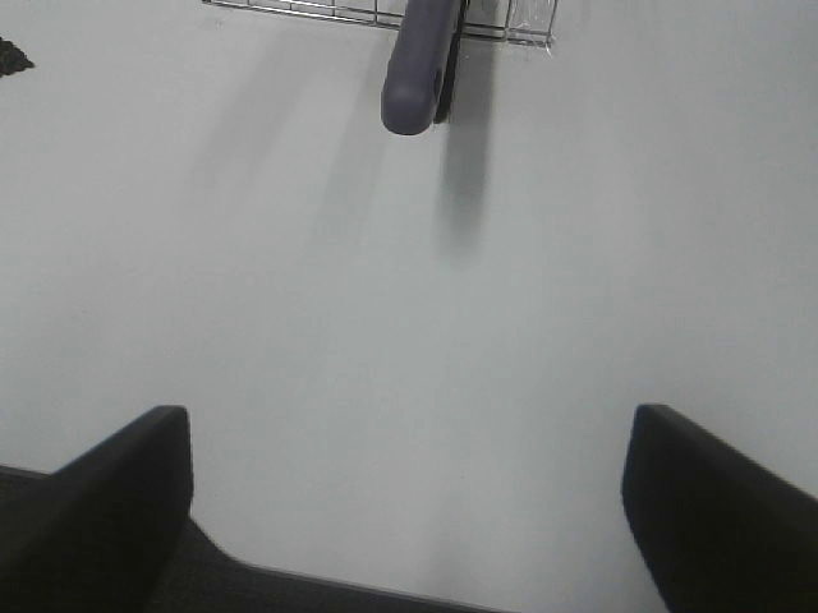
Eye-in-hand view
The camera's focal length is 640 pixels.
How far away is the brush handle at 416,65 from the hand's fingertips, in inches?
9.3
